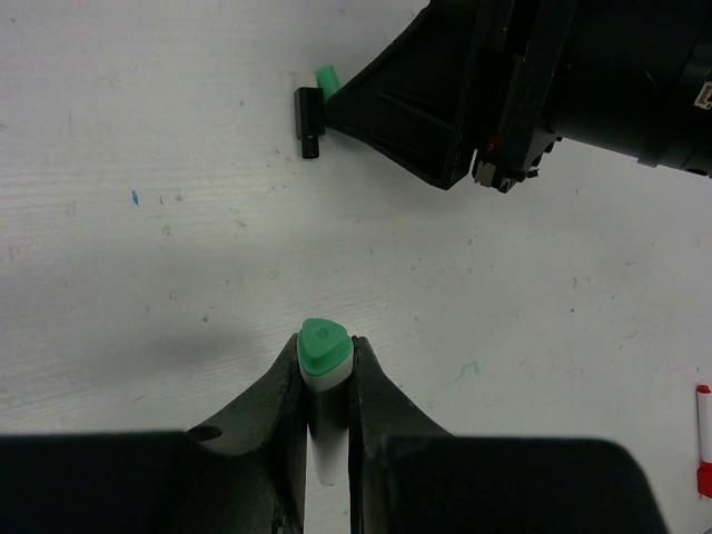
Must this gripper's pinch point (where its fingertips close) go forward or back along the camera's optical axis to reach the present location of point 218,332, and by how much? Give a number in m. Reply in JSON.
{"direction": "forward", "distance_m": 0.064}

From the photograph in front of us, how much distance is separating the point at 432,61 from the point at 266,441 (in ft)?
0.495

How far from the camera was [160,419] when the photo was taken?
0.203 m

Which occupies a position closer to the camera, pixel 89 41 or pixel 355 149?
pixel 89 41

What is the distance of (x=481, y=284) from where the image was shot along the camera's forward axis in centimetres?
27.8

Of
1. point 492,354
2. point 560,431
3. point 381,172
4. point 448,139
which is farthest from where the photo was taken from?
point 560,431

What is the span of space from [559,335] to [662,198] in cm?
15.4

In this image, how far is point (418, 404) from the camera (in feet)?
0.866

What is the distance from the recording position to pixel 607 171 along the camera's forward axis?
32.2 cm

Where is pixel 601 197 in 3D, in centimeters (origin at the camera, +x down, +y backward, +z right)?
(-5.4, -32.1, 17.8)

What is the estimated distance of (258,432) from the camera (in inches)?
2.89

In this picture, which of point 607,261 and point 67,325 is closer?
point 67,325

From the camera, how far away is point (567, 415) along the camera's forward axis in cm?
32.1

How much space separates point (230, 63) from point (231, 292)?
0.110m

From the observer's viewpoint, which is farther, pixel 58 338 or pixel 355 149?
pixel 355 149

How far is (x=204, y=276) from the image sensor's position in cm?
20.7

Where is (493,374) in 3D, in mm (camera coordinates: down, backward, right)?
(69, -287, 87)

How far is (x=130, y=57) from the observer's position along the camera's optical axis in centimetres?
18.9

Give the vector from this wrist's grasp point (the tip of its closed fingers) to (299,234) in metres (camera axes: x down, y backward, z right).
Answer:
(-0.043, -0.078, -0.025)

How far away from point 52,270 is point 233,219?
78mm

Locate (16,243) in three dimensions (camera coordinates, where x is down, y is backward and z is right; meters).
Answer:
(-0.011, -0.176, -0.143)

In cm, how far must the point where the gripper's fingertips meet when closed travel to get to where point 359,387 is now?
5.3

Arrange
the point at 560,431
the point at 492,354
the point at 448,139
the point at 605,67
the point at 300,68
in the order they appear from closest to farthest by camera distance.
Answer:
the point at 605,67
the point at 448,139
the point at 300,68
the point at 492,354
the point at 560,431

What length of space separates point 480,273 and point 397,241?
6.4cm

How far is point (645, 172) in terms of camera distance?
341 mm

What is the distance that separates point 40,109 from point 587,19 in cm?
20.7

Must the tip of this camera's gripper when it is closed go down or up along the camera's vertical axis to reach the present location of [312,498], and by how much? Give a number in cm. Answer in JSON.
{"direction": "down", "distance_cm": 10.2}
